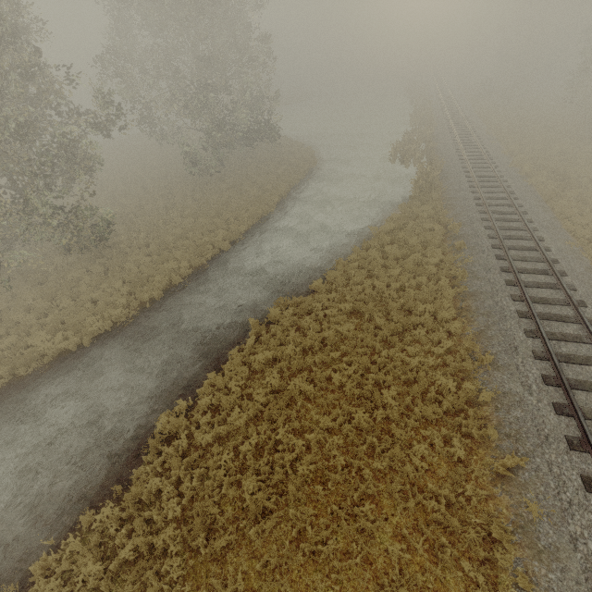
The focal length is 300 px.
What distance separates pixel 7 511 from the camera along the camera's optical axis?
8.85 metres

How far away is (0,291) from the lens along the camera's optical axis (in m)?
17.1

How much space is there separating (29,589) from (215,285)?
12.1 m

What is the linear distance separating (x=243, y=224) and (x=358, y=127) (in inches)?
1185

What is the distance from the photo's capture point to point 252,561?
24.0 feet

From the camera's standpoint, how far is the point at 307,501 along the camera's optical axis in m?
8.13

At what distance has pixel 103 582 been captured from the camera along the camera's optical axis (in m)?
7.06

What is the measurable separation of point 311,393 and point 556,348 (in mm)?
8571

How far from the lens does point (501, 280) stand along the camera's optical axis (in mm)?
13039

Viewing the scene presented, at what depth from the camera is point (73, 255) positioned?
19234mm

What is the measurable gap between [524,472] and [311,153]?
32124 millimetres

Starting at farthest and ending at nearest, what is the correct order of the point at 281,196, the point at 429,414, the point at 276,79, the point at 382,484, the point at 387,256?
1. the point at 276,79
2. the point at 281,196
3. the point at 387,256
4. the point at 429,414
5. the point at 382,484

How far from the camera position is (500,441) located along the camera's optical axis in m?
8.34

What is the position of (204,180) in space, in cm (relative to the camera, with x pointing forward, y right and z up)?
(2809, -865, 1093)

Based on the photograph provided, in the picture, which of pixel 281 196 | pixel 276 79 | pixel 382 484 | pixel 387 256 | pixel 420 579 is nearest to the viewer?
pixel 420 579

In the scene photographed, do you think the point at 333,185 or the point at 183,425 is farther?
the point at 333,185

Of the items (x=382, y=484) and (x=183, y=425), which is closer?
(x=382, y=484)

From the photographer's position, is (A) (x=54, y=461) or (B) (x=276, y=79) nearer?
(A) (x=54, y=461)

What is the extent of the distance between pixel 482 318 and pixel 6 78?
20916mm

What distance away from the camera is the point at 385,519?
25.2 feet

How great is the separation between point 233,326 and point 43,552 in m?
8.81

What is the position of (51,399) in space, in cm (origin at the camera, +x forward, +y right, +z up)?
(1173, -970, -409)
